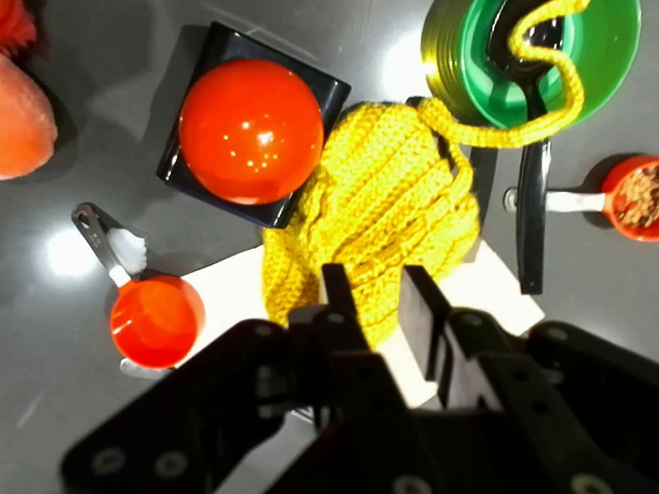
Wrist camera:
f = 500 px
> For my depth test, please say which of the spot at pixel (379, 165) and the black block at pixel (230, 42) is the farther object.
the spot at pixel (379, 165)
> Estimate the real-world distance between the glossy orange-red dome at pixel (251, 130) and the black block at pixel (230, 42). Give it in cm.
6.4 centimeters
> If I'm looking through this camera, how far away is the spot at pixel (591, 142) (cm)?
43.1 centimeters
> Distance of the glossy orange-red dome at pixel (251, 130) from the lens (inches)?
11.1 inches
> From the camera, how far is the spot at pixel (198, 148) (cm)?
28.9 centimeters
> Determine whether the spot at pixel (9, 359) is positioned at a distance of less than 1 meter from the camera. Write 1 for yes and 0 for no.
1
